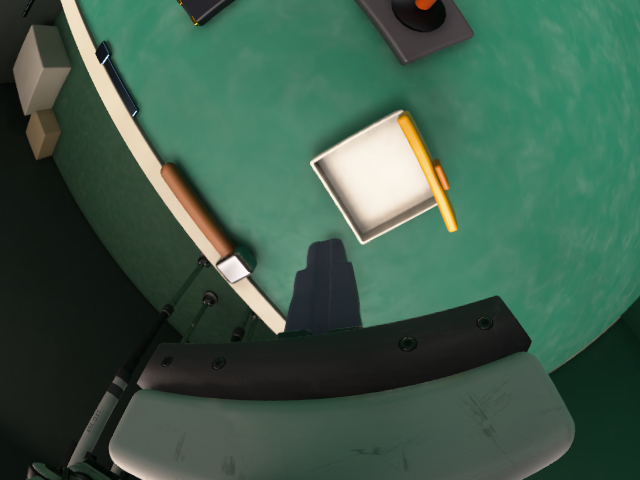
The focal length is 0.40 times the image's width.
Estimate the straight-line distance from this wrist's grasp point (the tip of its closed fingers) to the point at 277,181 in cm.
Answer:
13.5

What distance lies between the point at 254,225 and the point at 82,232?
5.873ft

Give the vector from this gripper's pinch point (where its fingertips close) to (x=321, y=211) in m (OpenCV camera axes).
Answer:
(-0.004, -0.039, 0.117)

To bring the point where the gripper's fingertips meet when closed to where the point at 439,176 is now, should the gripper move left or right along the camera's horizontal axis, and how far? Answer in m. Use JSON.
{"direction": "right", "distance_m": 0.077}

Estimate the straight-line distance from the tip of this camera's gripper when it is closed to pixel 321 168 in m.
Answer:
0.12

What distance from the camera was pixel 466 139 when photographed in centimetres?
22.1

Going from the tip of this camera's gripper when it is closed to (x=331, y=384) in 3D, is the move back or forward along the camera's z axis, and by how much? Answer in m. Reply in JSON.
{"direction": "back", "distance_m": 0.103}

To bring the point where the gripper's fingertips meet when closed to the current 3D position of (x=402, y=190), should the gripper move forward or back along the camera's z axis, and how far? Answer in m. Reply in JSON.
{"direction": "forward", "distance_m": 0.097}

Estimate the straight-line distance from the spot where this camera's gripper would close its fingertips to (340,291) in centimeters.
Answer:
5.4

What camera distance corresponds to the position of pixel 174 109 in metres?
0.23

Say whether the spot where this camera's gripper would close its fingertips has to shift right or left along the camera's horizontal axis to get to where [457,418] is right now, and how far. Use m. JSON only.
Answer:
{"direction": "right", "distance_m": 0.020}

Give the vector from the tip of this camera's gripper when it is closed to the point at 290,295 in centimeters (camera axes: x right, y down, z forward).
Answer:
(-4.3, 6.3, 17.0)

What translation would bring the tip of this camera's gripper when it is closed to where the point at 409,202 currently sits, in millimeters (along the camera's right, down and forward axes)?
(89, -48, 102)

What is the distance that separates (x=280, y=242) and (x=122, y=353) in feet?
5.29

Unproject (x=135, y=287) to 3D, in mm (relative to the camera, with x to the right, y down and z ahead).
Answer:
(-1314, 338, 1457)

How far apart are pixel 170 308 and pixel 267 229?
0.88 metres

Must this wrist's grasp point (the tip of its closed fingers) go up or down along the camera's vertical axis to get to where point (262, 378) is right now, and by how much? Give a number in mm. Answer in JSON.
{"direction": "down", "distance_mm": 25}

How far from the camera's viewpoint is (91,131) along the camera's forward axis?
0.98 m

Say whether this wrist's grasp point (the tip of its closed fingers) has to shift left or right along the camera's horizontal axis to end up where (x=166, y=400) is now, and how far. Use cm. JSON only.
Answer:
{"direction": "left", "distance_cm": 4.6}

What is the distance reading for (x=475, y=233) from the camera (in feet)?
0.87
